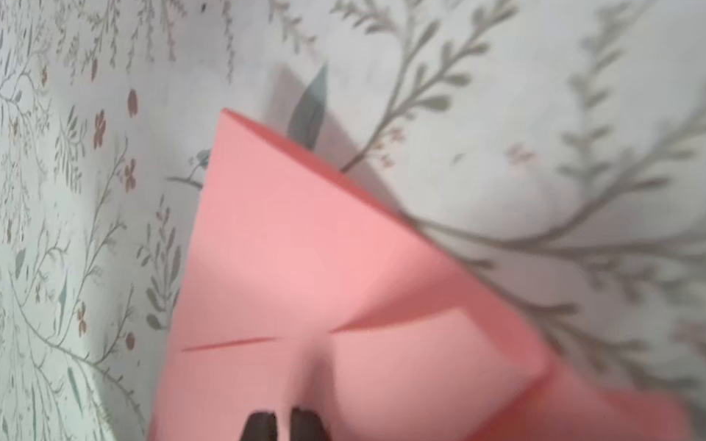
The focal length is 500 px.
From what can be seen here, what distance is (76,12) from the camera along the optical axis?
23.9 centimetres

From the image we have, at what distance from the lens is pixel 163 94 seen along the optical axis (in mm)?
157

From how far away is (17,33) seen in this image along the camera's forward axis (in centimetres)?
36.2

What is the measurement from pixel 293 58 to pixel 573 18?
0.197ft

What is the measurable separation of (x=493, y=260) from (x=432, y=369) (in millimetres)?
18

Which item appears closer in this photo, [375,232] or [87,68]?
[375,232]

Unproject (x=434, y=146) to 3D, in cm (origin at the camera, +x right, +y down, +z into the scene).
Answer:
(1.3, -1.2, 8.3)

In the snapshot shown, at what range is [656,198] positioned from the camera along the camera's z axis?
0.062m

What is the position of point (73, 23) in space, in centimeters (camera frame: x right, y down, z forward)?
(-15.4, -10.1, 24.4)

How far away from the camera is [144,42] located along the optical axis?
171 mm

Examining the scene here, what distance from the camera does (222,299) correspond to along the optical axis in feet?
0.393

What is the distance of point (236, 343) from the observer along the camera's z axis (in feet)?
0.387

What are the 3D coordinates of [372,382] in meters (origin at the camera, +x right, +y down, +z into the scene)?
(0.002, 0.025, 0.086)

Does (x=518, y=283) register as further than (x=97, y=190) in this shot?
No

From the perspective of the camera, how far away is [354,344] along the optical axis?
3.51 inches

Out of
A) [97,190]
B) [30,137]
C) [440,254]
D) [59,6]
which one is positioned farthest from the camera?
[30,137]

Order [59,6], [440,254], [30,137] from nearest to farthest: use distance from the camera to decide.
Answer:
[440,254] → [59,6] → [30,137]

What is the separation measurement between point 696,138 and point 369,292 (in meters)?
0.050

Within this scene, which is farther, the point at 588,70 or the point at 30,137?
the point at 30,137

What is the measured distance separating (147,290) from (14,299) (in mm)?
228

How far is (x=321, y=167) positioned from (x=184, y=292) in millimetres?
59

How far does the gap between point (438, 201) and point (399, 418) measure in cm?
3.3

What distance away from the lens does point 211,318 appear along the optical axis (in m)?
0.124
